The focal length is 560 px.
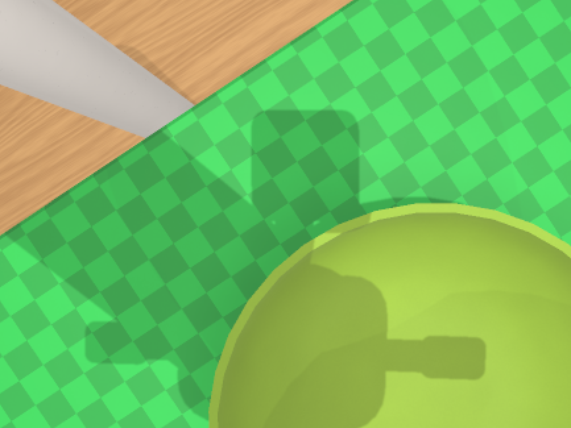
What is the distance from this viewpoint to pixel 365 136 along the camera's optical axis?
224 mm

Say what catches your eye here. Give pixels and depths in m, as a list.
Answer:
- bowl [435, 381]: 0.219 m

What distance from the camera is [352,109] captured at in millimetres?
225

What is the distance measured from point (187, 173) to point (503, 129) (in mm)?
129

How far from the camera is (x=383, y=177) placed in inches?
8.82

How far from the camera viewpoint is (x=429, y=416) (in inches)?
8.63

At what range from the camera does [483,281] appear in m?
0.210

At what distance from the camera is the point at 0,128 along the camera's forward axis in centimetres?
120.3

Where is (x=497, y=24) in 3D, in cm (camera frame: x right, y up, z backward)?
(8.5, 7.6, -21.9)

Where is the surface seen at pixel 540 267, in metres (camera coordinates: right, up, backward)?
(0.091, -0.019, -0.193)

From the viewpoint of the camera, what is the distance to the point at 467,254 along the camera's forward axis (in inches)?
8.04

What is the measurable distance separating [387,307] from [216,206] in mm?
80

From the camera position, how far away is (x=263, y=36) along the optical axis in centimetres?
115.5
